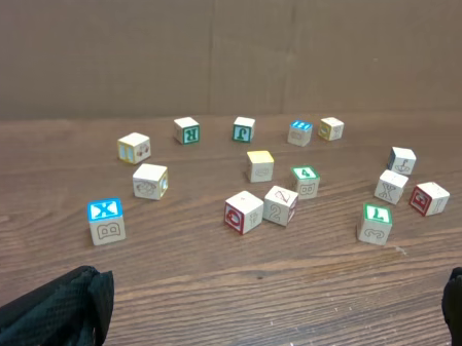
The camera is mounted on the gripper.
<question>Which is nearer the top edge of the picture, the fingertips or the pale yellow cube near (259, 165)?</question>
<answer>The pale yellow cube near (259, 165)</answer>
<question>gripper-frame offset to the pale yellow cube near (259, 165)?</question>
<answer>Left 0.008 m, down 0.117 m and forward 0.321 m</answer>
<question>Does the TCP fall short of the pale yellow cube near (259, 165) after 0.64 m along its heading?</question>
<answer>No</answer>
